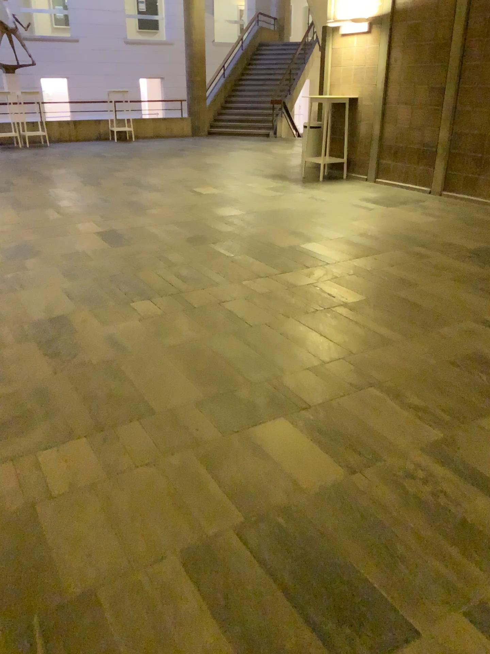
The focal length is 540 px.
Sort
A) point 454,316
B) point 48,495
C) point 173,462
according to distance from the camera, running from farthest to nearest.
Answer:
point 454,316, point 173,462, point 48,495

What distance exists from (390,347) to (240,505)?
150 centimetres

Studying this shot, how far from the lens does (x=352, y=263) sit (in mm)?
4465

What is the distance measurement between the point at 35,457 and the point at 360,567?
1295mm

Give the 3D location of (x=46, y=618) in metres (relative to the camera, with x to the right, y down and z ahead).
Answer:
(-0.54, 0.82, 1.49)

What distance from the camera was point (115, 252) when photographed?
468 centimetres

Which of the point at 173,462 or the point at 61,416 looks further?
the point at 61,416

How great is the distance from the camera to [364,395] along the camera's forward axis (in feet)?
8.42

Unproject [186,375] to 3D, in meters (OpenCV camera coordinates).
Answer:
(-0.29, 0.28, 2.74)

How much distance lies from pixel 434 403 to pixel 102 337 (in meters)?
1.83

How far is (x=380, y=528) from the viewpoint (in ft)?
5.89

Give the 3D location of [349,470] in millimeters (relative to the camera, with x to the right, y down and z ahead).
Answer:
(404, 574, 2072)

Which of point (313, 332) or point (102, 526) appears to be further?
point (313, 332)

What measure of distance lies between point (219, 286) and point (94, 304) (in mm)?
892

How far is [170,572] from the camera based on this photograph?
5.35 ft

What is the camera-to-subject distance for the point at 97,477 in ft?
6.67

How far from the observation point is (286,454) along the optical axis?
2156 mm

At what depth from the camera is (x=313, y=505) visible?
1886 mm

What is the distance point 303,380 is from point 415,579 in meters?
1.20

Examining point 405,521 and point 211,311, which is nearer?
point 405,521

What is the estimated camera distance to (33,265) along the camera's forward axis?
172 inches

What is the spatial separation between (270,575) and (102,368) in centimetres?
152

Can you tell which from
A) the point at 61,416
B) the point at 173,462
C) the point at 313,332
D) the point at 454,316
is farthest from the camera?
the point at 454,316
